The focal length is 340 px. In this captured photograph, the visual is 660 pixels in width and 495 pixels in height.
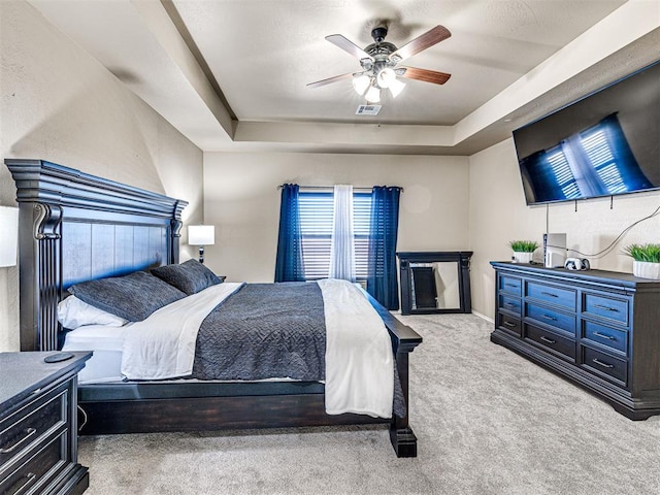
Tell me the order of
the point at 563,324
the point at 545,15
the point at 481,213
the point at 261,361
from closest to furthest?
the point at 261,361
the point at 545,15
the point at 563,324
the point at 481,213

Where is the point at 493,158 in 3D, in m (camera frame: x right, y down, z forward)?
(2.28, -1.25, 4.77)

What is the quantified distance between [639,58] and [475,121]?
71.0 inches

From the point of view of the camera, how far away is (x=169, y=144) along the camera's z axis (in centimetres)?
380

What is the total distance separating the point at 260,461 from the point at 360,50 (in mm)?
2628

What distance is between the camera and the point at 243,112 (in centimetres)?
422

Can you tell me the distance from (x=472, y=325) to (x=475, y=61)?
3203mm

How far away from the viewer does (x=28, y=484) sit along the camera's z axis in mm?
1362

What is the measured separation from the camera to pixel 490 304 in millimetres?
4863

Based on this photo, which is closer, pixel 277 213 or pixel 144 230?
pixel 144 230

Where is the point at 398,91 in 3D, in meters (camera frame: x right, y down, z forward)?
(0.53, -1.20, 2.62)

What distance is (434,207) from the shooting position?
213 inches

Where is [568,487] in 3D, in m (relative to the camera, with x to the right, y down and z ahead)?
(1.18, 1.18, 1.69)

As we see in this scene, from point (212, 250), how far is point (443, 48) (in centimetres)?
393

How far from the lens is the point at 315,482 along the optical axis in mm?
1731

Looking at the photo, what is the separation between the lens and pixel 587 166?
3.03 meters

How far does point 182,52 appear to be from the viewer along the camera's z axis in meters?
2.61

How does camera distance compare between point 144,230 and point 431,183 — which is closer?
point 144,230

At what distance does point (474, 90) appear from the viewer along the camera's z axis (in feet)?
11.8

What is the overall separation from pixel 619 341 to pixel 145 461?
321 centimetres

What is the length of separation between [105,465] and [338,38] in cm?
282

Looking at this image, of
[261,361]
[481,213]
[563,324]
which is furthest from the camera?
[481,213]
